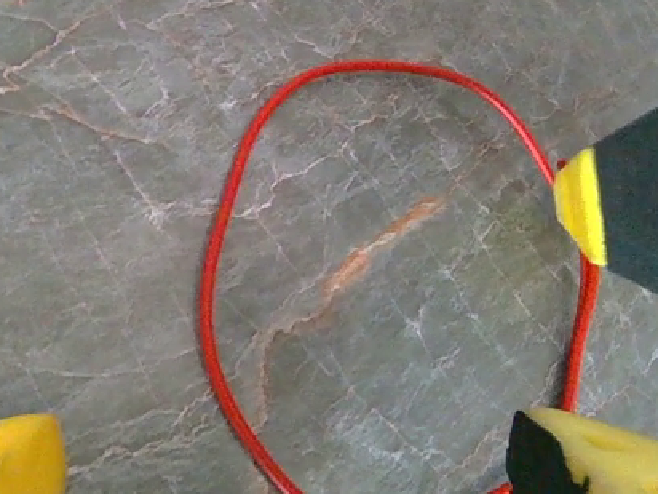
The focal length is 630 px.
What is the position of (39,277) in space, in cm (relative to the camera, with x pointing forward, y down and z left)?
(13.8, 0.7, 6.6)

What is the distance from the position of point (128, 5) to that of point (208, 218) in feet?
0.212

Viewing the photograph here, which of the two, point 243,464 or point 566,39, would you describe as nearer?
point 243,464

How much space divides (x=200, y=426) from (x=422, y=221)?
90 mm

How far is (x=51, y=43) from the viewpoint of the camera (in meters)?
0.154

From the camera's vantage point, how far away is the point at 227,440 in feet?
0.490

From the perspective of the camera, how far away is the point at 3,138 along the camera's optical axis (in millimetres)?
142

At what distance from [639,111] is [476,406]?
0.496 feet

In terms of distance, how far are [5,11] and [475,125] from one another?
148 millimetres

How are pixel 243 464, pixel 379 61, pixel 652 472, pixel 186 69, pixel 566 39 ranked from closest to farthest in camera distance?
pixel 652 472 < pixel 243 464 < pixel 186 69 < pixel 379 61 < pixel 566 39

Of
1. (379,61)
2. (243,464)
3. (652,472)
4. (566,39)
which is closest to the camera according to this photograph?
(652,472)

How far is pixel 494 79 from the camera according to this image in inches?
8.92

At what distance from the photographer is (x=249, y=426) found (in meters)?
0.153

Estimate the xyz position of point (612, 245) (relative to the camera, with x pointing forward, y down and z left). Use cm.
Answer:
(17.9, -0.1, -7.7)

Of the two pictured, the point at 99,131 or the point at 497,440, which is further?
the point at 497,440

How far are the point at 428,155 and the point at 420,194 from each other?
0.015m

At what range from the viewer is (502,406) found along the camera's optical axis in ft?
0.621

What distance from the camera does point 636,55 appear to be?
10.68 inches

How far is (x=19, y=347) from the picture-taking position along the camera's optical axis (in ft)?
0.436

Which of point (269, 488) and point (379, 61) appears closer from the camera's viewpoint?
point (269, 488)

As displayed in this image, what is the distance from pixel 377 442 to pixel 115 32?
0.424 feet

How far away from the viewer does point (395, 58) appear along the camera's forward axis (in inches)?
8.17

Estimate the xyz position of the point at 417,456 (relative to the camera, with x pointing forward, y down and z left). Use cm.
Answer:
(17.2, 5.5, -2.3)
